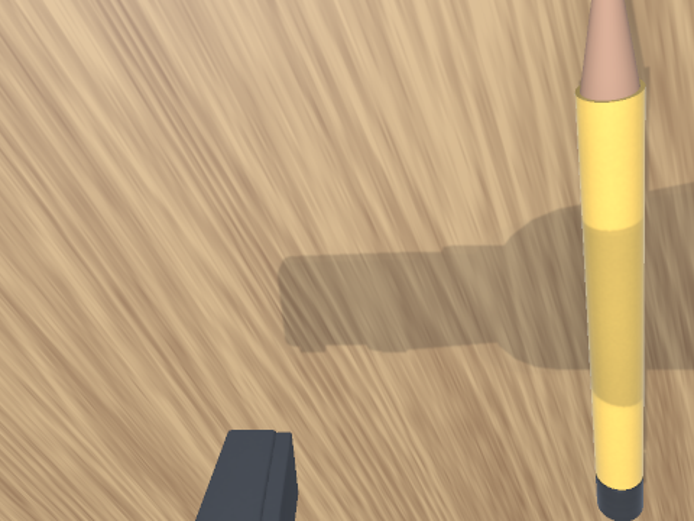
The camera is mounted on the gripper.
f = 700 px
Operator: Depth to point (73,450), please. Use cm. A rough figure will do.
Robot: 16 centimeters
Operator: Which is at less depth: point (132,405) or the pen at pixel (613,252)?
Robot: The pen at pixel (613,252)
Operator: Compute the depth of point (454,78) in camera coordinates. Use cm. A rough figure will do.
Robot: 11 centimeters
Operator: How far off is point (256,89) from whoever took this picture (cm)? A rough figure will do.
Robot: 11 centimeters
